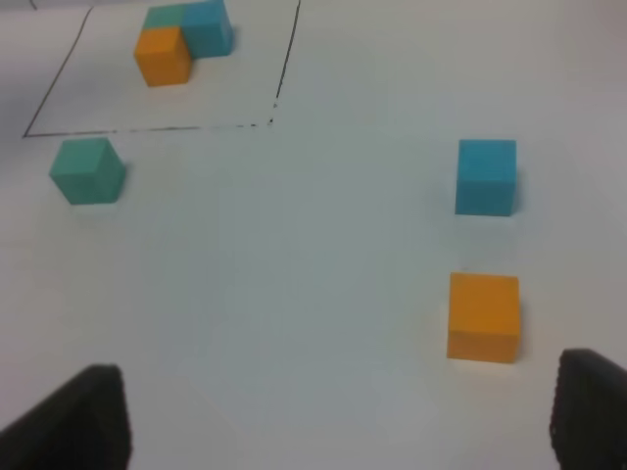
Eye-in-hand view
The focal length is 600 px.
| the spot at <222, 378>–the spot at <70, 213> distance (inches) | 8 |
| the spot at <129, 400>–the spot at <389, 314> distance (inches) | 7 |
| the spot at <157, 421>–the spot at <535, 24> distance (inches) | 19 |
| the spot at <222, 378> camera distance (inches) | 15 |
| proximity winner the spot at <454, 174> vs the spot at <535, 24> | spot at <454, 174> |
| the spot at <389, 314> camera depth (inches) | 16 |
